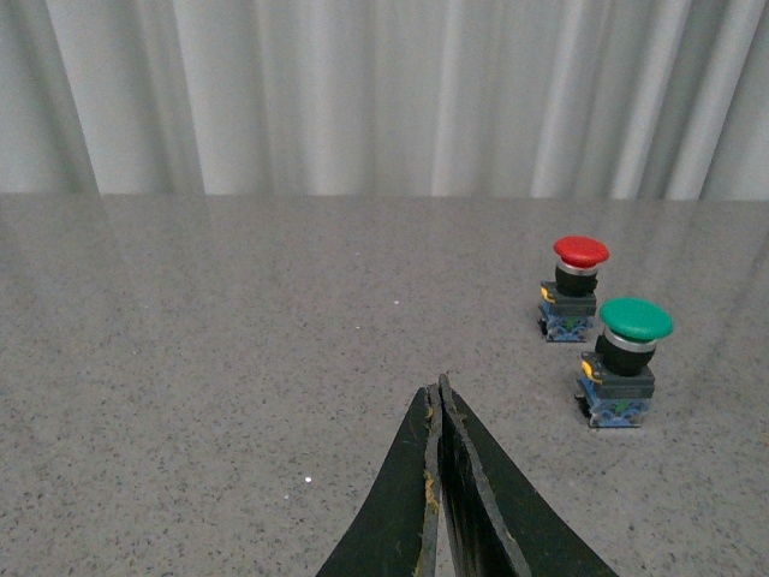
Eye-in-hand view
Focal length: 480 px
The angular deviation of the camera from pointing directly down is 61 degrees.
